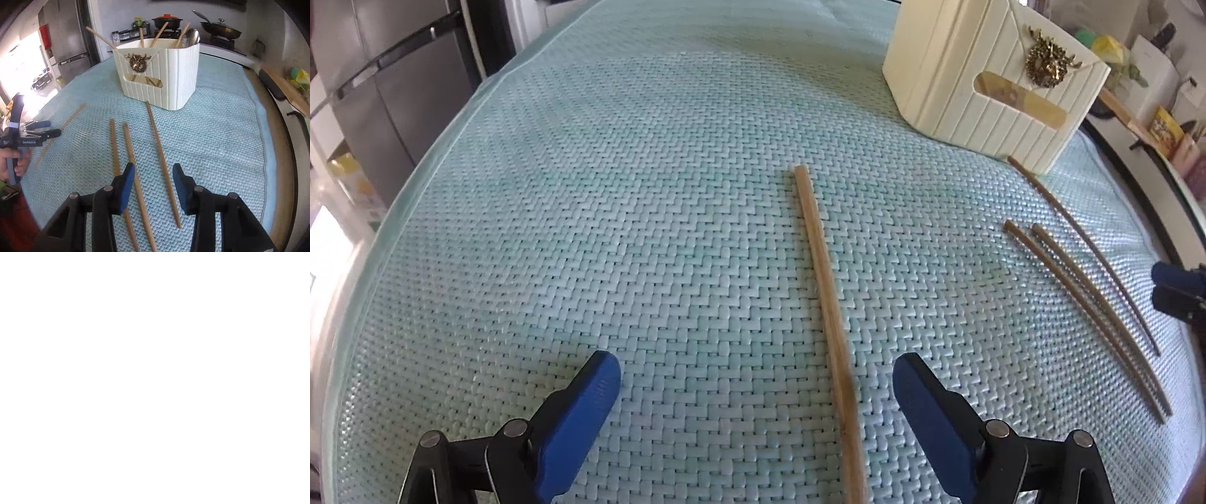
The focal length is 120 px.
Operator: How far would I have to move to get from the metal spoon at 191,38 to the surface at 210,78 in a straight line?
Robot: 17.6 centimeters.
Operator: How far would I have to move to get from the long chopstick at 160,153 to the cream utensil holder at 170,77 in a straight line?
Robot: 11.9 centimeters.
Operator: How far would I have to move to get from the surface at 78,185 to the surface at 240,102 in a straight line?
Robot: 38.8 centimeters.
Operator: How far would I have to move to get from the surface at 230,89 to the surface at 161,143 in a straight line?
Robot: 27.9 centimeters.
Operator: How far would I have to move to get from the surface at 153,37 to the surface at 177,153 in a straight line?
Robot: 94.0 centimeters.
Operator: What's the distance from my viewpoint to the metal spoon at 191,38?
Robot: 17.7 centimeters.
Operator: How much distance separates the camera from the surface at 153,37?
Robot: 69.8 centimeters.
